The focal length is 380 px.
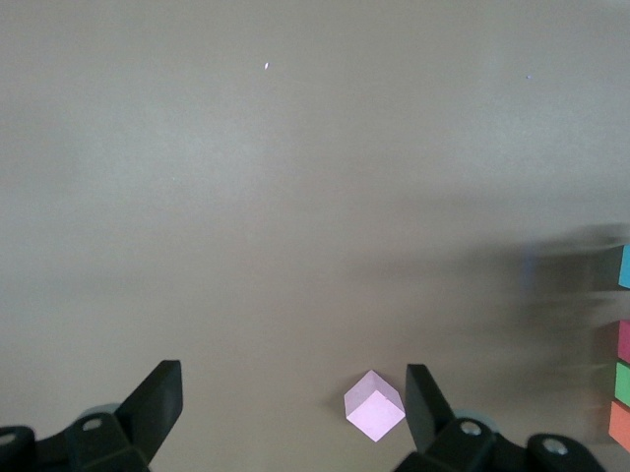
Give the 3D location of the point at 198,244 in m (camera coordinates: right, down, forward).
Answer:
(-0.179, 0.006, 0.570)

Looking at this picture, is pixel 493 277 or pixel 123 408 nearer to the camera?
pixel 123 408

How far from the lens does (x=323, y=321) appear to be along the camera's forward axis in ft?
1.925

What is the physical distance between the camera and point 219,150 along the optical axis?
1.789 ft

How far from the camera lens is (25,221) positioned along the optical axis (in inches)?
22.35

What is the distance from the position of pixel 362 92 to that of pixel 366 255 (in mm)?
231

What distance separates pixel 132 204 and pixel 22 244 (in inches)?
7.30

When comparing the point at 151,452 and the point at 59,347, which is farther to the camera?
the point at 59,347

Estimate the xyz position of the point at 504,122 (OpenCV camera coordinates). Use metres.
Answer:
(0.262, -0.166, 0.532)

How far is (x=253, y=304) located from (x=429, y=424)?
19.17 inches

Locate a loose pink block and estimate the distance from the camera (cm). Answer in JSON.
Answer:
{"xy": [373, 406], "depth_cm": 54.5}

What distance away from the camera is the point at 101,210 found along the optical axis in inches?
22.17

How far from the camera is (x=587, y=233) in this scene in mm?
557

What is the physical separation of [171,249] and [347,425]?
0.395 m

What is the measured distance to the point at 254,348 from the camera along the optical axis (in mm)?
596

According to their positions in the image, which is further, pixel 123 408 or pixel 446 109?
pixel 446 109

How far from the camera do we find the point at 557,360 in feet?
1.938

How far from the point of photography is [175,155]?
548 millimetres
